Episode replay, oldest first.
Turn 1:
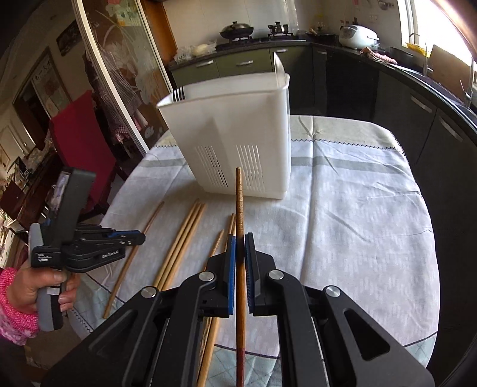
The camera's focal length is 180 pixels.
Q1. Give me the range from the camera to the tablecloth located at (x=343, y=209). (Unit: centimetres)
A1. 22

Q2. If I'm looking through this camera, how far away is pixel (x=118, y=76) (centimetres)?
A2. 64

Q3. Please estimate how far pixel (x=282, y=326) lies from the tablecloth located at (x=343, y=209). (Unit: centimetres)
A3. 22

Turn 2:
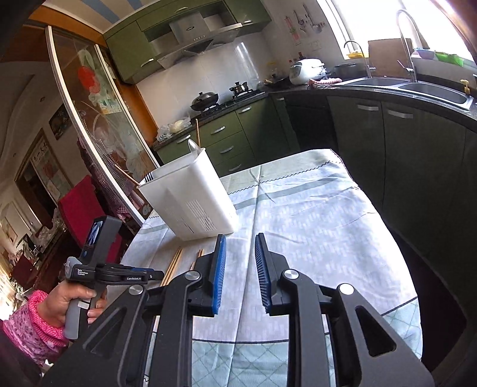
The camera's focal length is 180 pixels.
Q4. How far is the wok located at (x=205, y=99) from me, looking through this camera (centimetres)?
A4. 166

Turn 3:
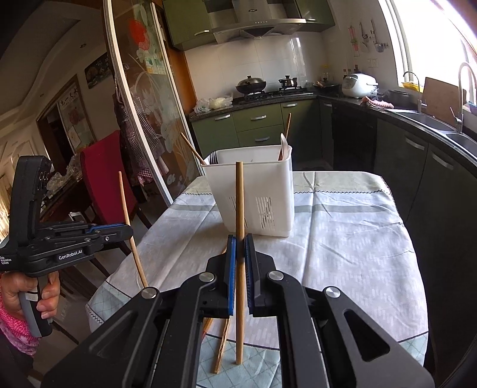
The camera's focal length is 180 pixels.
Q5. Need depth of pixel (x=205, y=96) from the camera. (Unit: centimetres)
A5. 196

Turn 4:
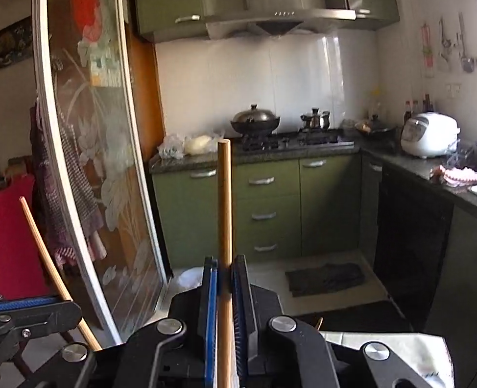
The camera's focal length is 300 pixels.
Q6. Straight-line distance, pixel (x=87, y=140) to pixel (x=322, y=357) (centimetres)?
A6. 116

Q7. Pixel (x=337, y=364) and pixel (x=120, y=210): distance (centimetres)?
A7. 137

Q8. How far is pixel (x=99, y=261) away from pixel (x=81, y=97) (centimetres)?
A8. 63

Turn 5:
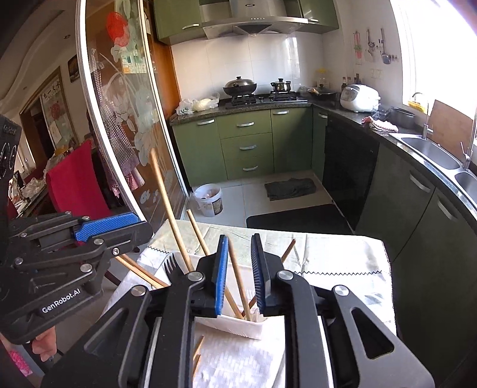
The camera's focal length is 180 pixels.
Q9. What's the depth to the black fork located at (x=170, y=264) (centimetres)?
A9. 22

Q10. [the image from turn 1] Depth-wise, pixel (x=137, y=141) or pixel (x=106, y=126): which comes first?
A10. pixel (x=137, y=141)

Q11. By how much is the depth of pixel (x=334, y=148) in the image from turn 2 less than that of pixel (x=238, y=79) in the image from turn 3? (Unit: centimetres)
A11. 78

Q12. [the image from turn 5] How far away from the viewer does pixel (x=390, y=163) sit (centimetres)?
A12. 64

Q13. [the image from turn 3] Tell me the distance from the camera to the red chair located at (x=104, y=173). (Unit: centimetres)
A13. 87

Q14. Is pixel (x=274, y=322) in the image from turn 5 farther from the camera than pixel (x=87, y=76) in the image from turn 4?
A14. no

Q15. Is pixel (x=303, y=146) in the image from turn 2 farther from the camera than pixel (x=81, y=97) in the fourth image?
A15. yes

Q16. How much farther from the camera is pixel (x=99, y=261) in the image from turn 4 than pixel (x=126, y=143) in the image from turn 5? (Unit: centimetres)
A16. 20

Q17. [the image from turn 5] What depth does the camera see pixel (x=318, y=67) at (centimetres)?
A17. 159

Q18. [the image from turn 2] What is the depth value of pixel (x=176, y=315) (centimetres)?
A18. 5

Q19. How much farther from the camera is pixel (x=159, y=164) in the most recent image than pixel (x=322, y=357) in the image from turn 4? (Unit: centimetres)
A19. 117

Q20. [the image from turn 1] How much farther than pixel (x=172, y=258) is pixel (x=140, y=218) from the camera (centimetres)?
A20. 6

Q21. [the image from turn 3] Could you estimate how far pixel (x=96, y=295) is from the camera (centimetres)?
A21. 28

